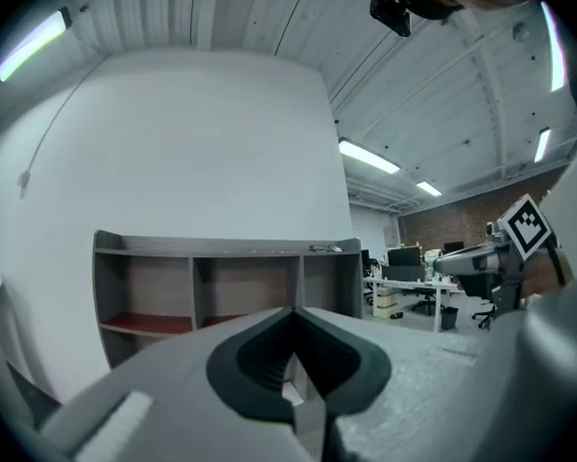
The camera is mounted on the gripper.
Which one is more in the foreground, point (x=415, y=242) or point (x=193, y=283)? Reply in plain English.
Measured from the camera, the closer of point (x=415, y=242) and point (x=193, y=283) is point (x=193, y=283).
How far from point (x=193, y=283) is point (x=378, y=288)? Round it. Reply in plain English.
The estimated distance from point (x=193, y=283) to point (x=378, y=288) is 303 centimetres.
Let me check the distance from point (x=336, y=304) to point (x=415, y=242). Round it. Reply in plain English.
The distance from point (x=336, y=304) to point (x=415, y=242) is 512 centimetres.
